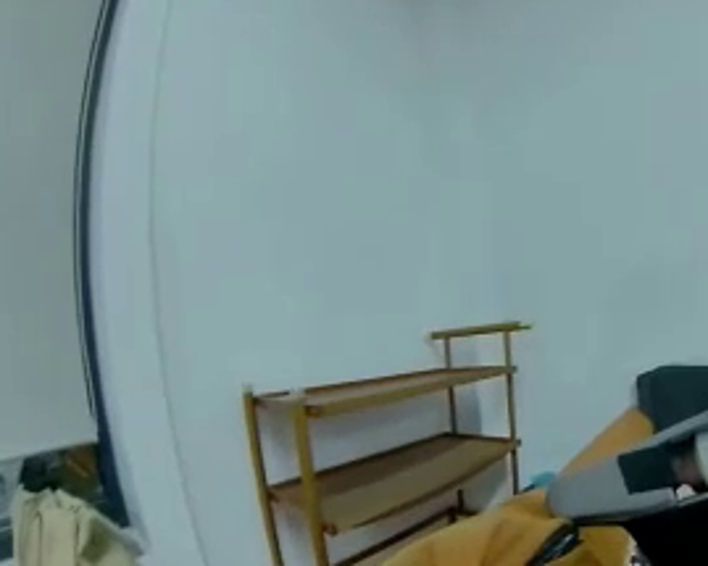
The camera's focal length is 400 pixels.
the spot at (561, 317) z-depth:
109 cm.
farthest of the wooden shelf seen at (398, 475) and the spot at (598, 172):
The spot at (598, 172).
